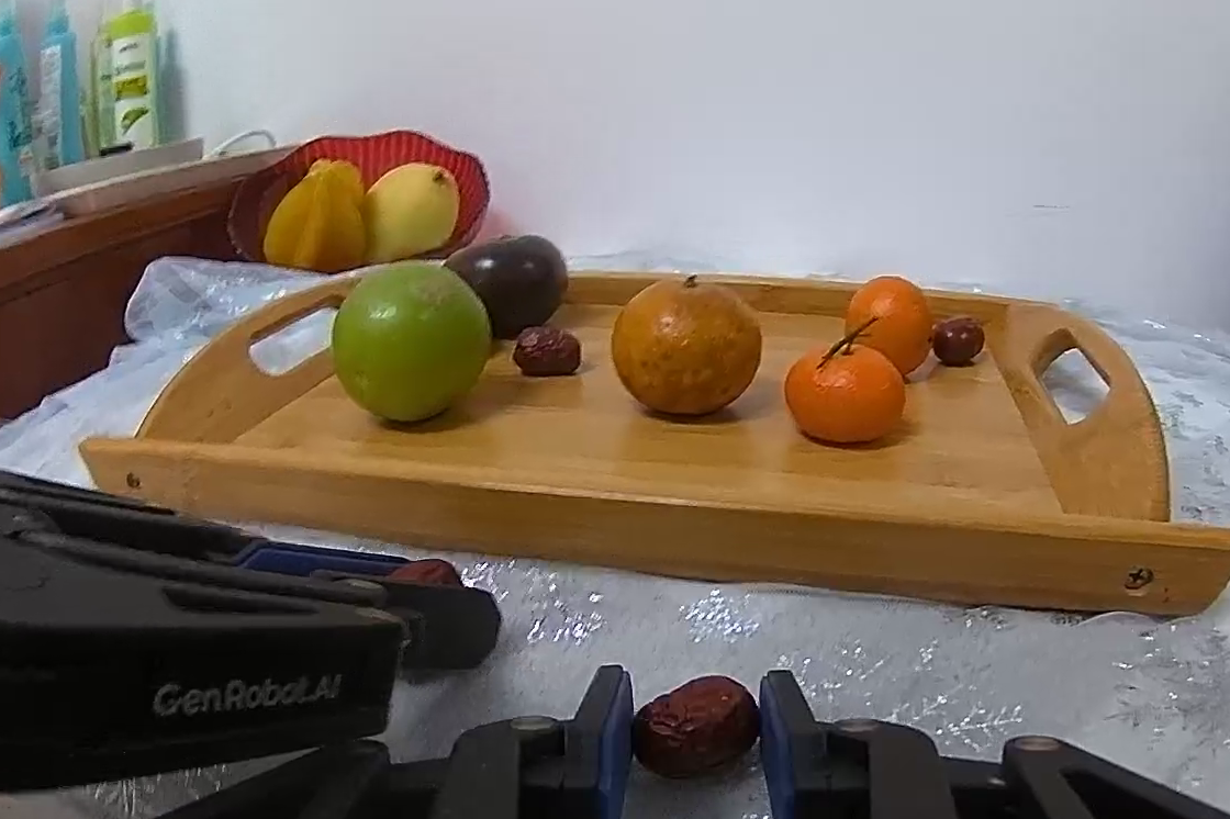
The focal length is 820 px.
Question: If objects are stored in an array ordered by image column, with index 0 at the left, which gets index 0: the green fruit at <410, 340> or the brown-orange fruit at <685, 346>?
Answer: The green fruit

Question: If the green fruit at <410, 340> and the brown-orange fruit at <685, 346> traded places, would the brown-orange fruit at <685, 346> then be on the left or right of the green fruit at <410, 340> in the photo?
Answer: Left

